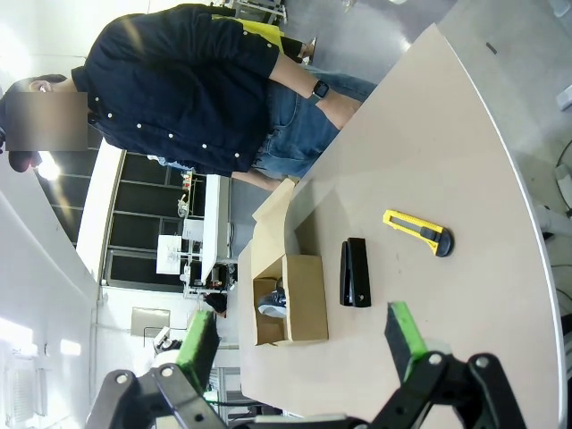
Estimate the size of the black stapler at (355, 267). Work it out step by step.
Physical span ≈ 11.8 cm
Endpoints: (355, 238), (355, 307)
Span in the image = 307 - 238 = 69 px
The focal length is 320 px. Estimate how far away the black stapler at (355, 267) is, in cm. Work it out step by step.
Distance = focal length × physical span / span in the image = 320 × 11.8 / 69 = 54.7 cm
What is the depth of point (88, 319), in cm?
470.0
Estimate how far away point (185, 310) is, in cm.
596.7
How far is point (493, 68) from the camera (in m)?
1.10
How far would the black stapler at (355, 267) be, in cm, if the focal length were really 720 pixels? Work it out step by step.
Distance = focal length × physical span / span in the image = 720 × 11.8 / 69 = 123.1 cm
